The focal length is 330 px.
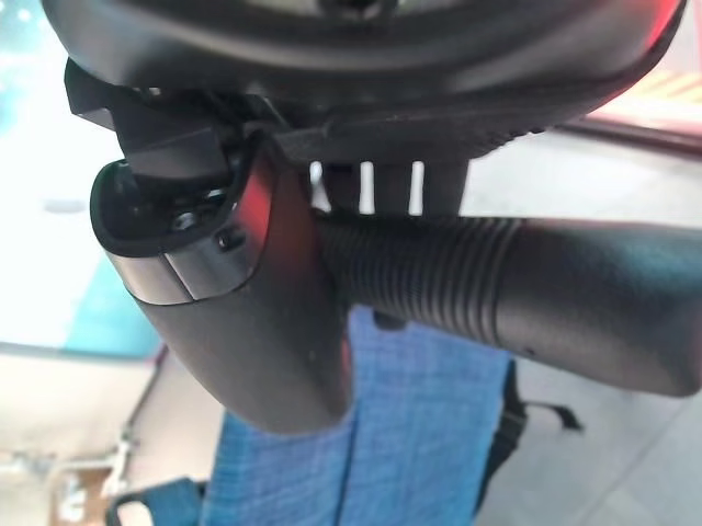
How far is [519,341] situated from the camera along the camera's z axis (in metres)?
0.07

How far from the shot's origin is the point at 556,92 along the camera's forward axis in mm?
56

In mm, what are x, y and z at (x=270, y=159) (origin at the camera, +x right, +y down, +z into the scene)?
(-16, -23, 67)

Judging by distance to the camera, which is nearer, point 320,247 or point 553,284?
point 553,284

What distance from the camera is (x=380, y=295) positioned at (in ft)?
0.28

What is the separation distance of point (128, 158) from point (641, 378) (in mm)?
98

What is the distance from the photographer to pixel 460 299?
0.07 meters

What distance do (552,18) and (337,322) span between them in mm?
73

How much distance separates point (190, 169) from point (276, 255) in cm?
2.3

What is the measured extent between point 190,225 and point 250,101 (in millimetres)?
25

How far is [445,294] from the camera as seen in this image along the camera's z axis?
0.237 ft

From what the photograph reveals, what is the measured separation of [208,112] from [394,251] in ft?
0.16

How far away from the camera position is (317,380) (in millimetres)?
91

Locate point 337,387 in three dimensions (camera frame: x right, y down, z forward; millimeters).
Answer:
(-3, 34, 98)

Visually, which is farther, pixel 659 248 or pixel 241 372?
pixel 241 372

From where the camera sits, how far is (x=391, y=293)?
81 millimetres

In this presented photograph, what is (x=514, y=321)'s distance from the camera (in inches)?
2.65

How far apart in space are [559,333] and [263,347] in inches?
2.47

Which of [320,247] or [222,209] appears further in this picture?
[320,247]

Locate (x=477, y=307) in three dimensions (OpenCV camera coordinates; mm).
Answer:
(27, 7, 69)

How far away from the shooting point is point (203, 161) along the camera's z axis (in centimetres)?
6.2
